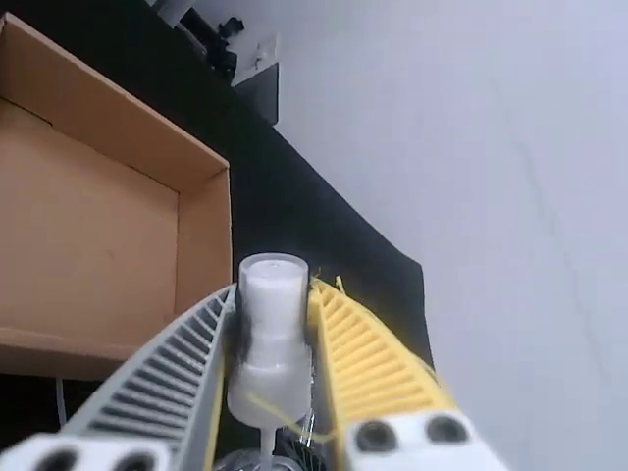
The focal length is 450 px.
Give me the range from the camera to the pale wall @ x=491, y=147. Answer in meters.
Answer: 0.822 meters.
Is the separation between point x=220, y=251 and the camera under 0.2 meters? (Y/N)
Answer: N.
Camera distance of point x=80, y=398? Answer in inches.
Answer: 9.2 inches.
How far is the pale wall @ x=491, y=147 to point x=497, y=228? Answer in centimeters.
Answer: 16.0 centimeters.
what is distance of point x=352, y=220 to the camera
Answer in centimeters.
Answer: 63.5 centimeters.
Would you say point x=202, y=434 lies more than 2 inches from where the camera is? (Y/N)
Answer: Y.
